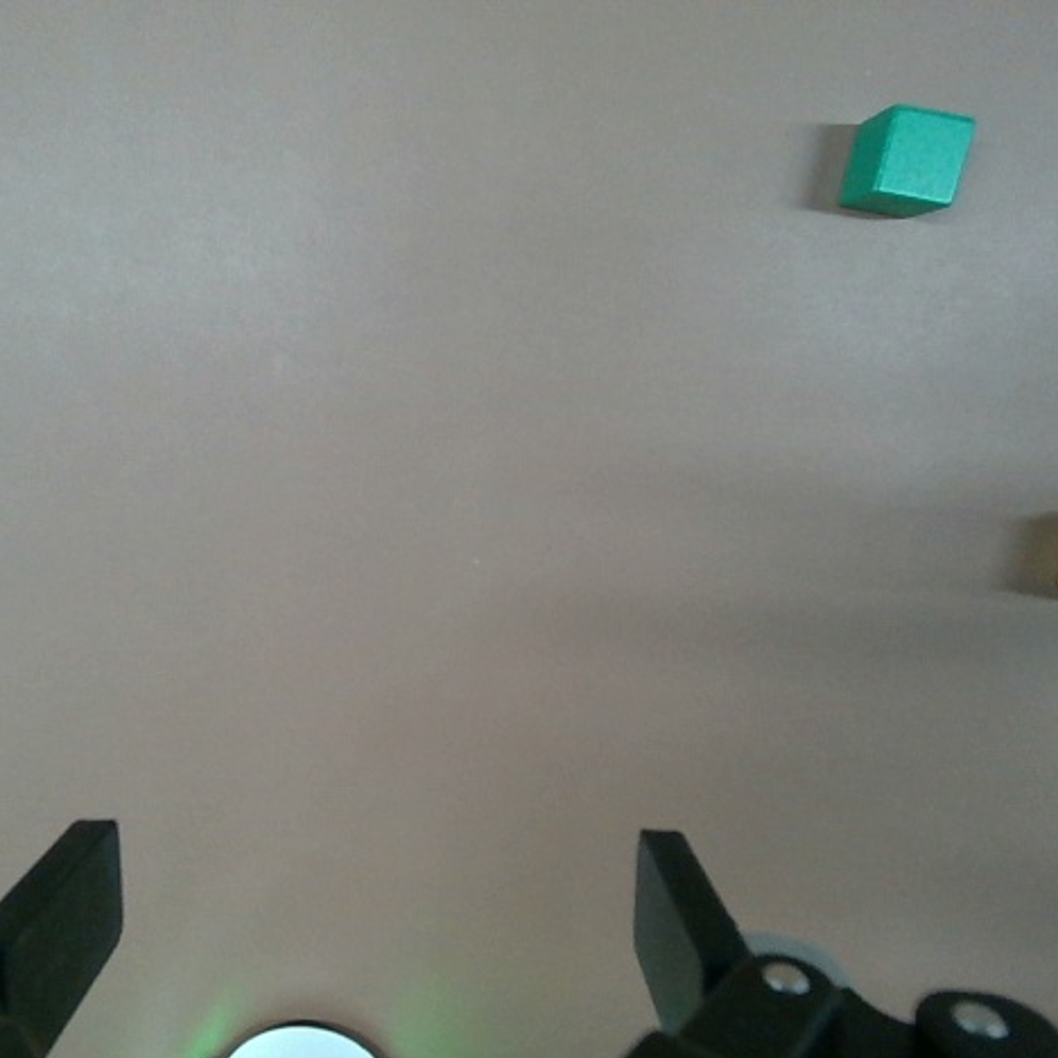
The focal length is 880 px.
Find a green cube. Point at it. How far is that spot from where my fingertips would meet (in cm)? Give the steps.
Where the fingertips would meet: pixel (378, 883), depth ≈ 16.4 cm
Green cube: pixel (907, 159), depth ≈ 50.7 cm
Forward = object depth - fingertip depth = 50.7 - 16.4 = 34.3 cm
Right of the fingertips ≈ 28.7 cm
Down from the fingertips ≈ -29.2 cm
Distance = sqrt(forward^2 + right^2 + down^2) = sqrt(34.3^2 + 28.7^2 + (-29.2)^2) = 53.4 cm
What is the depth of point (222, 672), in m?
0.64
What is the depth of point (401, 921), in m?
0.68
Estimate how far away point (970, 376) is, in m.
0.58
